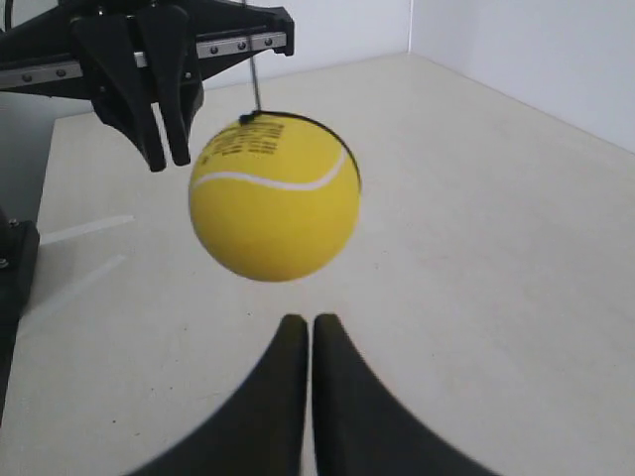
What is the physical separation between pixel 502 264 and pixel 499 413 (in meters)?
0.163

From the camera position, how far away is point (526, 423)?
1.051 ft

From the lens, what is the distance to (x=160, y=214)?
0.559 metres

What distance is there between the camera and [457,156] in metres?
0.647

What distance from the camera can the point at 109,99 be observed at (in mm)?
238

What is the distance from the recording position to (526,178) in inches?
23.25

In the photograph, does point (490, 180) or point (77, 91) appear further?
point (490, 180)

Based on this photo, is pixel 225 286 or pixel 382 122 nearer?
pixel 225 286

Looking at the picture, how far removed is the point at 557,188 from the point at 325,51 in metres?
0.563

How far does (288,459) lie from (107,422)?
1.068 feet

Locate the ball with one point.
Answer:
[275,198]

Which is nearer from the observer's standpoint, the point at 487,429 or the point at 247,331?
the point at 487,429

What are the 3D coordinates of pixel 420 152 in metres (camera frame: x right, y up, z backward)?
(0.141, 0.090, -0.664)

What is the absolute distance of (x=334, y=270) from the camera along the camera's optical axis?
46.0 centimetres

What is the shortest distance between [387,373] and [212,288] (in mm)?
178

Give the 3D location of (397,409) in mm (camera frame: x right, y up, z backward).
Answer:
(13, -30, -77)

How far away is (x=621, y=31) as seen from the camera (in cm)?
59.3

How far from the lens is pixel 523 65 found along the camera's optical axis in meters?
0.755
